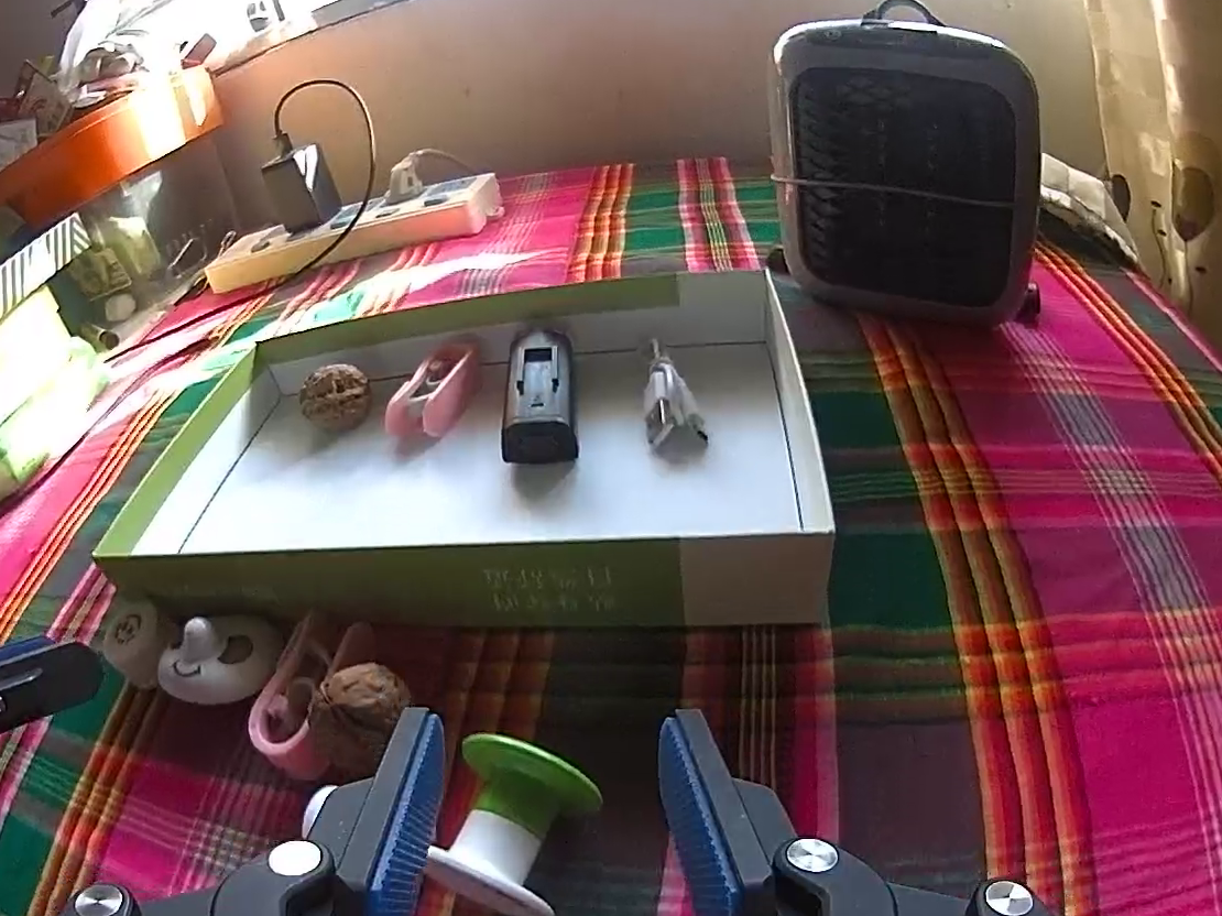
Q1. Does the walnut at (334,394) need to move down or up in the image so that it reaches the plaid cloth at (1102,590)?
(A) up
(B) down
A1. B

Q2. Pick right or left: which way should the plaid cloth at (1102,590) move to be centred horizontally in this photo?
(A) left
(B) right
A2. A

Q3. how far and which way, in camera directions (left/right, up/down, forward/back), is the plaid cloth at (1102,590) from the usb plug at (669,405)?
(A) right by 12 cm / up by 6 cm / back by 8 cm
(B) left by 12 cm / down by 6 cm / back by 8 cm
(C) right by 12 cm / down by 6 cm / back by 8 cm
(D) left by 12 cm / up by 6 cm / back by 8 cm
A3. C

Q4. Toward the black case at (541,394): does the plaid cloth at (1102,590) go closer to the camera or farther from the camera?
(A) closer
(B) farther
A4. B

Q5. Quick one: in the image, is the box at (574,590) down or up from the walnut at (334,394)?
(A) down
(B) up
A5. A

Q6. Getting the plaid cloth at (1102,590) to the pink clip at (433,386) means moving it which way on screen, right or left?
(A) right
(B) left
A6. B

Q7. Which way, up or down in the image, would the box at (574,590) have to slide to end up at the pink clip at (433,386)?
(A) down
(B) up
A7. B

